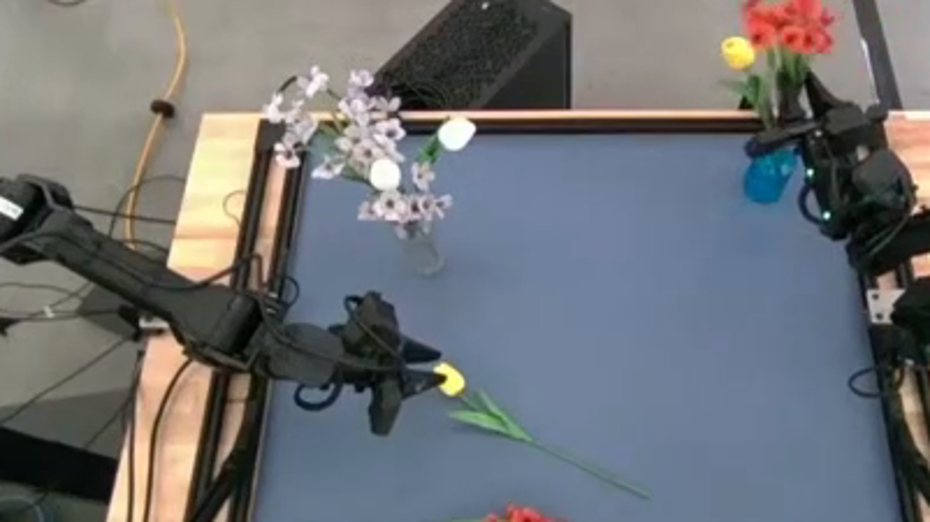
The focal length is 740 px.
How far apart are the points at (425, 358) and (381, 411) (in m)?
0.136
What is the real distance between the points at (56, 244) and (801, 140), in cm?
83.5
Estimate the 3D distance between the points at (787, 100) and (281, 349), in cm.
66.3
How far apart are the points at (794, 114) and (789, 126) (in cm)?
1.6
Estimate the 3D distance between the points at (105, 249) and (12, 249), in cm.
8.5
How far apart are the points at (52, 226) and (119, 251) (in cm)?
6.3
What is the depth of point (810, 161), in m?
0.926
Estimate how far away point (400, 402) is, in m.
0.798
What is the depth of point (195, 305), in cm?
76.9
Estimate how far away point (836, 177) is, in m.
0.906
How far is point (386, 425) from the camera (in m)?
0.807
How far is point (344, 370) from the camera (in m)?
0.830
